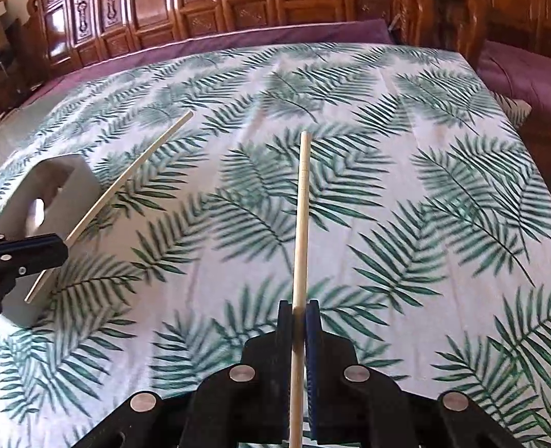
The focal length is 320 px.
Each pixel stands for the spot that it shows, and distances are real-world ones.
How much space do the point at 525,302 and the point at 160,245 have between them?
1.065ft

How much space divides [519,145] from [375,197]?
8.97 inches

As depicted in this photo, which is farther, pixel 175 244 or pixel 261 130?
pixel 261 130

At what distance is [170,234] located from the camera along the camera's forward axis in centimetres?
29.2

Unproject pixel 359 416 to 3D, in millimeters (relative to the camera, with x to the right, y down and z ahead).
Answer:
(20, 47, 65)

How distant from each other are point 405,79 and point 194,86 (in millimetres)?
356

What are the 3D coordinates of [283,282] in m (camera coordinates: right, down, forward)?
(0.006, 0.045, 0.241)

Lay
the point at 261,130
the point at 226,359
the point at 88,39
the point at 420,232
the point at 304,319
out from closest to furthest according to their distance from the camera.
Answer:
the point at 304,319 < the point at 226,359 < the point at 420,232 < the point at 261,130 < the point at 88,39

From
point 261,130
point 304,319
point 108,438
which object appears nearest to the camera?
point 108,438

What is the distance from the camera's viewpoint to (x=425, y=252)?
23.7 cm

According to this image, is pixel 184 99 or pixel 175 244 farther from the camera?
pixel 184 99

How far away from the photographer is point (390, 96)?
0.40 meters

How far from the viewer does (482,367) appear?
0.552 feet

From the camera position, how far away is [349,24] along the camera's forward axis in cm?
97.3

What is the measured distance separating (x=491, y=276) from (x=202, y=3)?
4.598 ft

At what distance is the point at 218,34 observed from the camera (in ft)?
3.65

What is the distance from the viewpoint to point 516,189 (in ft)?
0.86

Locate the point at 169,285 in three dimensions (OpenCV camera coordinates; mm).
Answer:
(-90, 51, 255)

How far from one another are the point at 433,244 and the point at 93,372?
30.4cm

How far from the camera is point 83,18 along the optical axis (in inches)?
46.69

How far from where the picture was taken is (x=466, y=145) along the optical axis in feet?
1.03

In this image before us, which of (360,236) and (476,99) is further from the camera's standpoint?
(476,99)

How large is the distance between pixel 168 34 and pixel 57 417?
1467 millimetres
